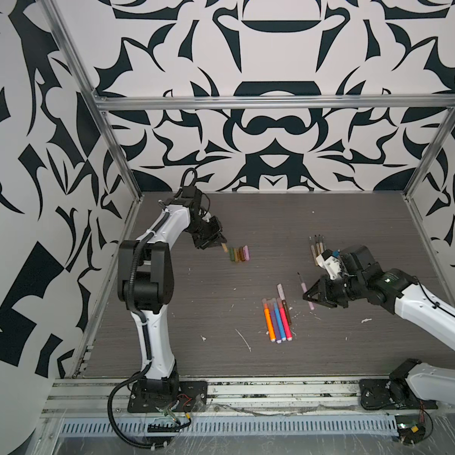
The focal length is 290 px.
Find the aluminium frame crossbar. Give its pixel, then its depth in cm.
(225, 102), 97.2 cm
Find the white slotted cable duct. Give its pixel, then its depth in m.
(349, 425), 0.713 m
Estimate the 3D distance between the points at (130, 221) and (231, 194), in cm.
43.8
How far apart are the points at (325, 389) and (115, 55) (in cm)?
112.1
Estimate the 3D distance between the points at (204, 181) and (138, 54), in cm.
51.3
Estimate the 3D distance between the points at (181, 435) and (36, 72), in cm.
97.3
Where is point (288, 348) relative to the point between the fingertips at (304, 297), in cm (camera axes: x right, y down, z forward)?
-4.0, 16.2, 5.2
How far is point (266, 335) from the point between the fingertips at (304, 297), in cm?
18.2
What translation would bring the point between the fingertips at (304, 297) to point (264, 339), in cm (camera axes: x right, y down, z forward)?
-10.8, 14.2, 6.4
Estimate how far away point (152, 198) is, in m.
1.232
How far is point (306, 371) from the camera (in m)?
0.796
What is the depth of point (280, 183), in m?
1.240
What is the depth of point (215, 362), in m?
0.811
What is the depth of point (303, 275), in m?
0.979
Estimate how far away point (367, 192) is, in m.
1.269
